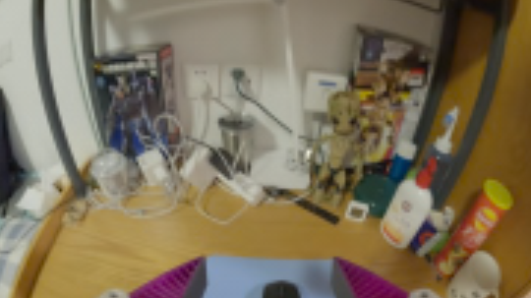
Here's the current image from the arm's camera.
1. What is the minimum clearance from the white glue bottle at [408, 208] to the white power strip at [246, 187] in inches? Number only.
9.9
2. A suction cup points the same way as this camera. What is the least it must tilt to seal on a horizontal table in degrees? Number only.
56
